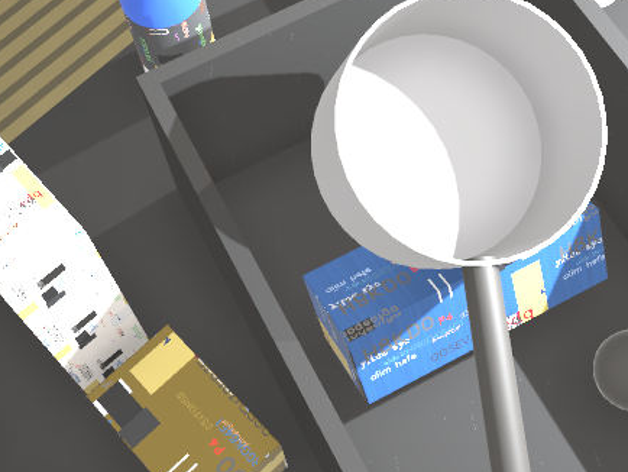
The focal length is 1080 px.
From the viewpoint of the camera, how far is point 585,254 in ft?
2.51

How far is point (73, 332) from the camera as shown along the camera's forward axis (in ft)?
2.31

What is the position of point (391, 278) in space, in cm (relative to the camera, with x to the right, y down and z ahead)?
(5.3, 2.9, 74.9)

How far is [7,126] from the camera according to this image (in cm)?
177.4

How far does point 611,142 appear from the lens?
78.1cm

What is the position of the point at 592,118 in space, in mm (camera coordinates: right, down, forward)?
(173, -74, 674)

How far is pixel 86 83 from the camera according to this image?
0.93 meters

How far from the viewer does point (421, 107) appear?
2.421ft

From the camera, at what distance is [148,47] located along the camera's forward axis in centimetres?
85.3

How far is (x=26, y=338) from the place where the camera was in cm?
83.4

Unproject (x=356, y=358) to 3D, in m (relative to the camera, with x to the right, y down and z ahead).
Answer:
(0.029, 0.082, 0.732)

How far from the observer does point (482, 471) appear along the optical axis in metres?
0.77
